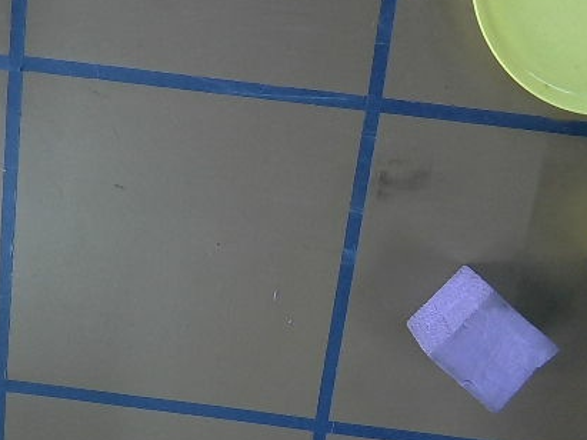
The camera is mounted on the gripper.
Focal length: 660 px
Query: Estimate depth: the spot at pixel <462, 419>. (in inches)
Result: Somewhere near 19.7 in.
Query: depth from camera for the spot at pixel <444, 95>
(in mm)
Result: About 452 mm.
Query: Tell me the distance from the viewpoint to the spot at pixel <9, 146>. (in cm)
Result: The depth is 44.9 cm.
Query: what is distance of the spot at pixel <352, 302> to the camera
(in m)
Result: It's about 0.480 m away.
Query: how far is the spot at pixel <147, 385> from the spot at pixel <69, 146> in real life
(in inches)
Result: 7.3 in
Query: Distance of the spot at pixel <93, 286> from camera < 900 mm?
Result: yes
